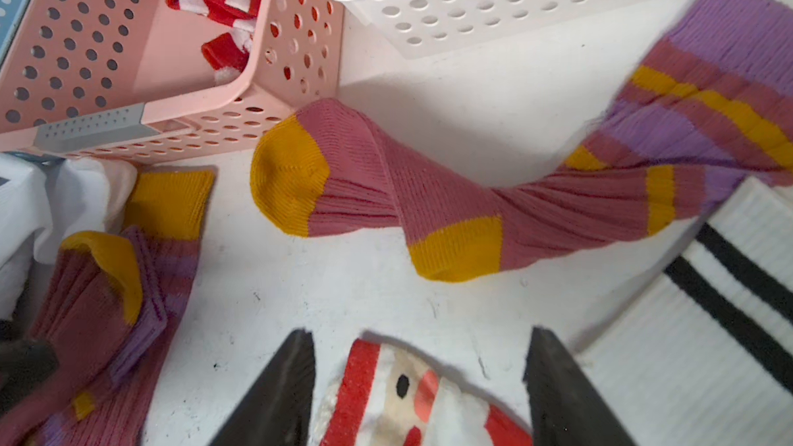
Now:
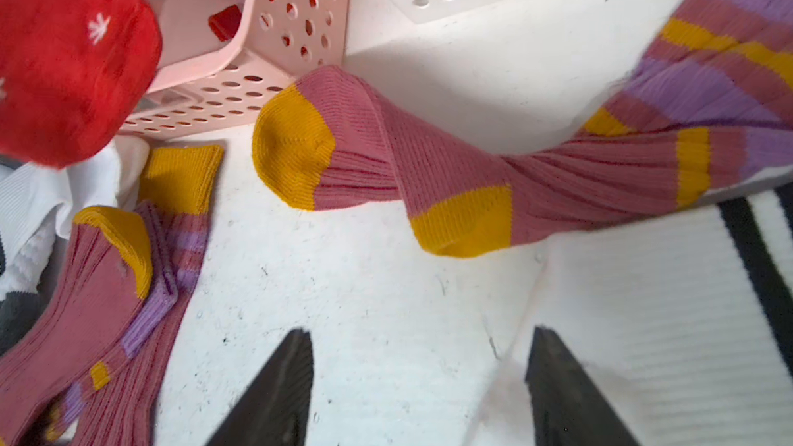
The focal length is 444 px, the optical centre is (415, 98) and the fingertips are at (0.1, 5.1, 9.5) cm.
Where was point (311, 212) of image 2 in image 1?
[305, 238]
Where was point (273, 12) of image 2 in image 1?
[276, 47]
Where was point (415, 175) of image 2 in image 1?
[413, 205]
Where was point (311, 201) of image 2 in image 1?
[305, 227]
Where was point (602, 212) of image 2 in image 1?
[583, 241]
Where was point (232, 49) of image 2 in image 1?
[241, 84]
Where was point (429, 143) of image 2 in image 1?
[426, 176]
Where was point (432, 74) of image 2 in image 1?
[423, 107]
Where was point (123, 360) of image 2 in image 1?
[109, 387]
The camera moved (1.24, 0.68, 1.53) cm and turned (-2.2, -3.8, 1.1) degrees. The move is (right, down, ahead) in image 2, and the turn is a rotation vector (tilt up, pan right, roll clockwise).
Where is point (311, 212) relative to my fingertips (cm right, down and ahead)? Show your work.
Same point in image 1: (305, 238)
Lens distortion: small
Corrected for the turn = (305, 238) rotated by (2.2, 3.8, -1.1) degrees = (339, 219)
Parallax in x = 339 - 311 = 28 px
Pixels from centre = 339 - 415 = -76 px
Depth = (focal length * move right - pixels from centre * move ahead) / parallax = (444 * 1.24 - (-76) * 1.53) / 28 = (550.56 - (-116.28)) / 28 = 666.84 / 28 = 23.8 cm
Right of the camera ≈ -5.5 cm
Down from the camera ≈ 5.7 cm
From the fingertips = (right, down, depth) - fingertips = (-5.5, 5.7, 23.8) - (0.1, 5.1, 9.5) = (-5.6, 0.6, 14.3) cm
Is that point where the fingertips would close? no
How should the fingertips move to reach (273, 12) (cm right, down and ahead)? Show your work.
Same point in image 1: (276, 47)
Lens distortion: small
Corrected for the turn = (276, 47) rotated by (2.2, 3.8, -1.1) degrees = (306, 33)
Parallax in x = 306 - 273 = 33 px
Pixels from centre = 306 - 415 = -109 px
Depth = (focal length * move right - pixels from centre * move ahead) / parallax = (444 * 1.24 - (-109) * 1.53) / 33 = (550.56 - (-166.77)) / 33 = 717.33 / 33 = 21.7 cm
Right of the camera ≈ -7.0 cm
Down from the camera ≈ -4.0 cm
From the fingertips = (right, down, depth) - fingertips = (-7.0, -4.0, 21.7) - (0.1, 5.1, 9.5) = (-7.1, -9.1, 12.2) cm
Is that point where the fingertips would close? no
